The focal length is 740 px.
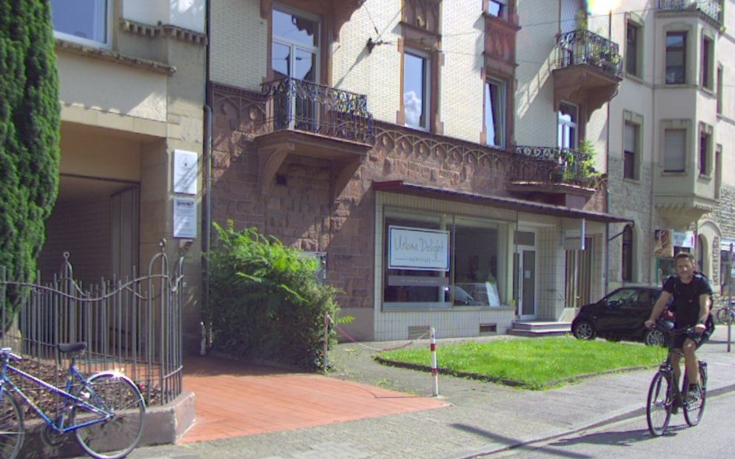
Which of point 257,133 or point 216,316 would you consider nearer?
point 216,316

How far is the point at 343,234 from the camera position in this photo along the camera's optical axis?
16744 millimetres

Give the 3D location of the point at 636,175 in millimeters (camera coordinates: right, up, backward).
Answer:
(9190, 1725, -27437)

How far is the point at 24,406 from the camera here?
5636 millimetres

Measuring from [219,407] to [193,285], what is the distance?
18.4 ft

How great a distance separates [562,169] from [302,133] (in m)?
10.1

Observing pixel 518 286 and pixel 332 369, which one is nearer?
pixel 332 369

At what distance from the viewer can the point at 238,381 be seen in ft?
32.4

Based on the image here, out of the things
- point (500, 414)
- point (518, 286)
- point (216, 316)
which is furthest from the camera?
point (518, 286)

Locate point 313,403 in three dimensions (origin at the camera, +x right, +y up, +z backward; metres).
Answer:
(-0.64, -1.97, -8.62)

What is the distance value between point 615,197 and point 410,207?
33.5 feet

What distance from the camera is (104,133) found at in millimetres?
13249

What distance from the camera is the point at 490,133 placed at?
22.0 metres

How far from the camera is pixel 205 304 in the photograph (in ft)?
45.1

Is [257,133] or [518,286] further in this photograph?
[518,286]

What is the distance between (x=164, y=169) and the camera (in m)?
13.2

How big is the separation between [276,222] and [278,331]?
366 centimetres

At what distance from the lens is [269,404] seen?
837cm

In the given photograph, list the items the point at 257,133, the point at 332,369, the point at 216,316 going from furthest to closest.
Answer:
the point at 257,133 > the point at 216,316 > the point at 332,369

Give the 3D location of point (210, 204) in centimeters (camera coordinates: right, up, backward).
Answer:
(-303, 48, -1406)

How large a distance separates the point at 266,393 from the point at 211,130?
6585 millimetres

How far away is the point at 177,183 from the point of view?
1334cm

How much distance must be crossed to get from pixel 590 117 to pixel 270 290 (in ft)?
53.5
